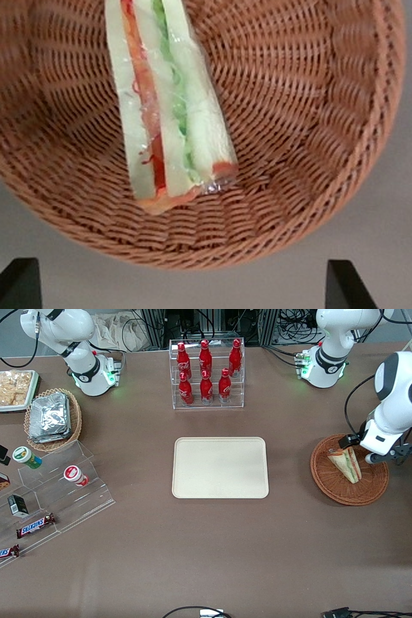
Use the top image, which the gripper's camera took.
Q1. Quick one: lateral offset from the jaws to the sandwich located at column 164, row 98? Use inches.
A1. left by 0.8 inches

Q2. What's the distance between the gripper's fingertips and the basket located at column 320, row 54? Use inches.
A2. around 8.1 inches

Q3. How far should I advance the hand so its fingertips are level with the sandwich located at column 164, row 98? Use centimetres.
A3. around 11.1 centimetres

